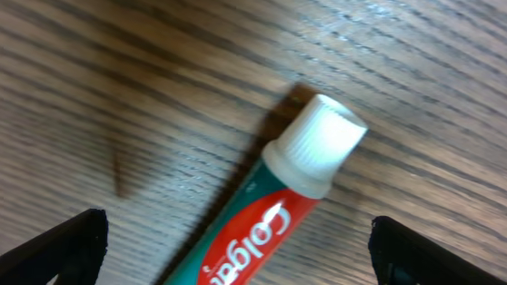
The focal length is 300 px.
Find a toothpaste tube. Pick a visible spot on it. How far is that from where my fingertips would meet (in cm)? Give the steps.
Where the fingertips would meet: pixel (234, 226), depth ≈ 9.5 cm
Toothpaste tube: pixel (285, 185), depth ≈ 7.9 cm
Forward = object depth - fingertip depth = 7.9 - 9.5 = -1.6 cm
Right of the fingertips ≈ 1.4 cm
Down from the fingertips ≈ -1.7 cm
Total distance = √(forward² + right² + down²) = √((-1.6)² + 1.4² + (-1.7)²) = 2.7 cm
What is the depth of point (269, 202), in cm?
8.1
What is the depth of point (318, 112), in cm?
7.4
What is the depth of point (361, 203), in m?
0.104
